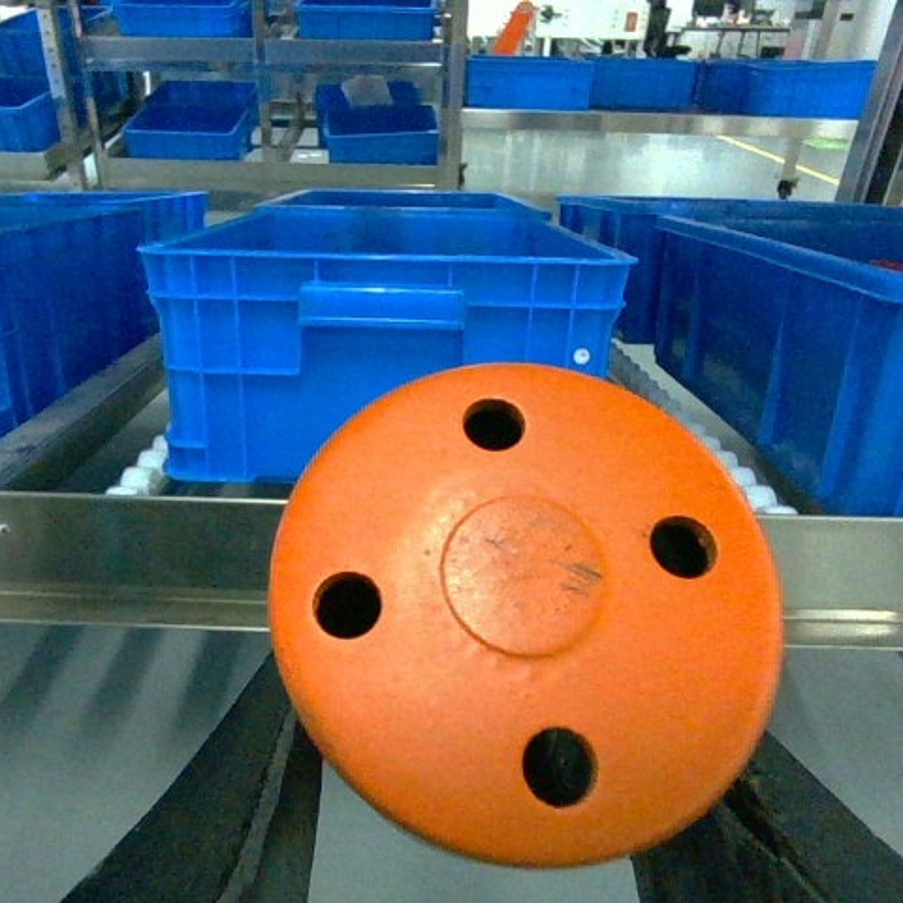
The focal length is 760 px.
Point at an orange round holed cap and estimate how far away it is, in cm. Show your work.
Pixel: (527, 591)
Edges: (269, 615), (779, 615)
Size in the image = 779 - 269 = 510 px
True size ~ 4.6 cm
Distance from the camera = focal length * true size / size in the image = 760 * 4.6 / 510 = 6.9 cm
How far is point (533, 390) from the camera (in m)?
0.070
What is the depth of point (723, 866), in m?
0.070
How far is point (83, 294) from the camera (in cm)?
73.2
